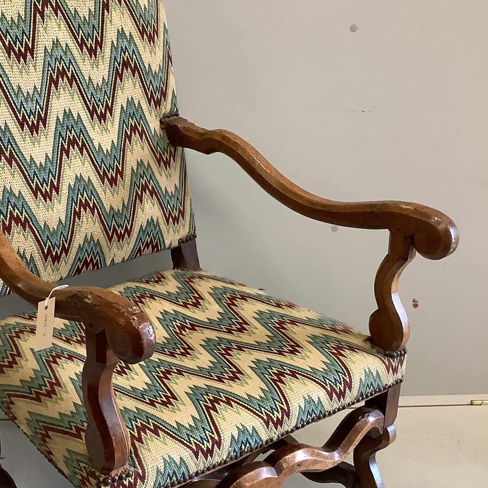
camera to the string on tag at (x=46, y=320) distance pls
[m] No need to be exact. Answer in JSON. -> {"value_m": 1.6}
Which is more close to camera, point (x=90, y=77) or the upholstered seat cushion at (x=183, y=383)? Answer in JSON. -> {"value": "upholstered seat cushion at (x=183, y=383)"}
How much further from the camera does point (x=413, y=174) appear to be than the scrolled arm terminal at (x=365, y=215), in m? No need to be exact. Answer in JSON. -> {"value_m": 0.5}
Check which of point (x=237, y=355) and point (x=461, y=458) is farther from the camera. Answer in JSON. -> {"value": "point (x=461, y=458)"}
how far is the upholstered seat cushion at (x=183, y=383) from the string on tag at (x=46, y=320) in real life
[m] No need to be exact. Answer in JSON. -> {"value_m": 0.3}
